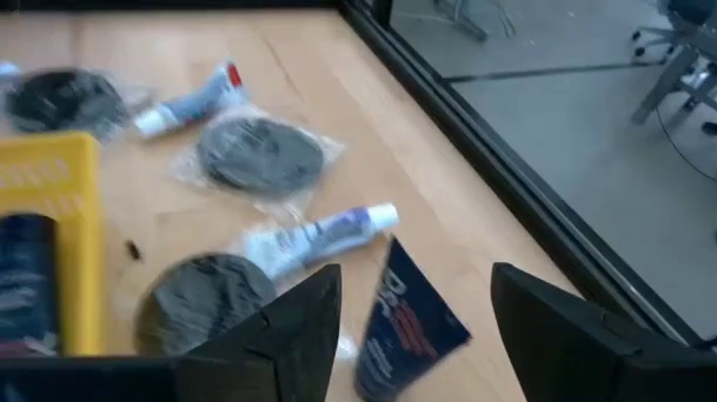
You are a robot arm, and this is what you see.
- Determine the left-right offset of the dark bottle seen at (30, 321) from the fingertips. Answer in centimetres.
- That's 17.6 centimetres to the left.
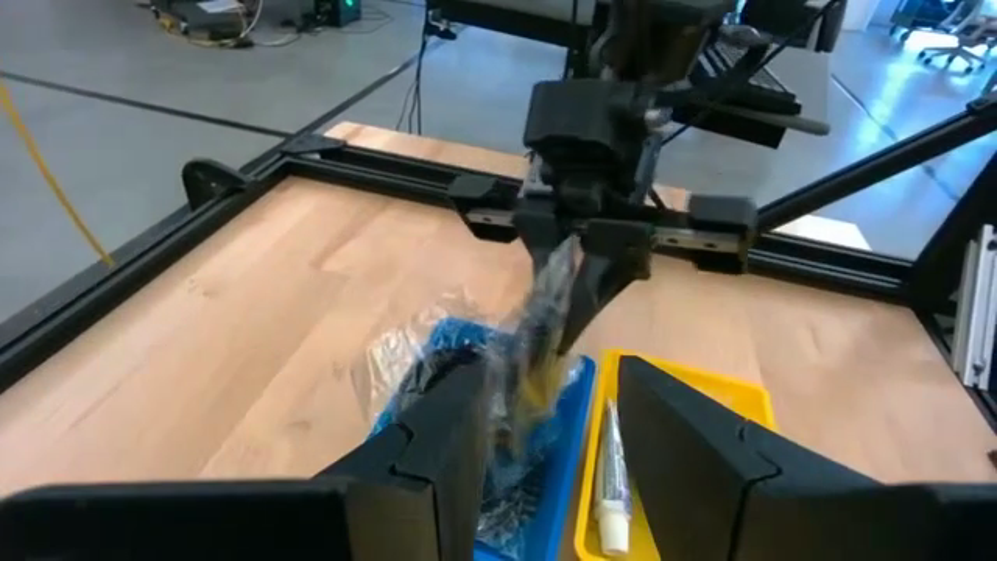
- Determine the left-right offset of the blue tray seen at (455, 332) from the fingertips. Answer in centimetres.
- That's 4.3 centimetres to the left.
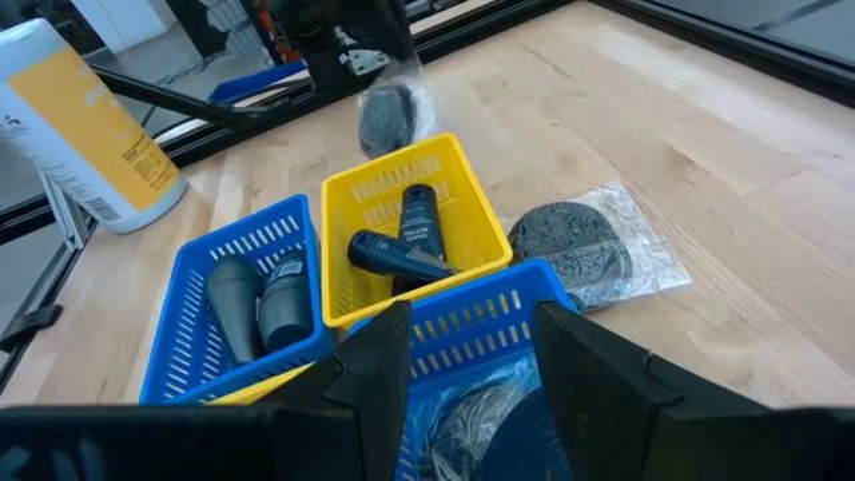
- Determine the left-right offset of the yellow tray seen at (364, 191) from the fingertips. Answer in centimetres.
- That's 6.5 centimetres to the left.
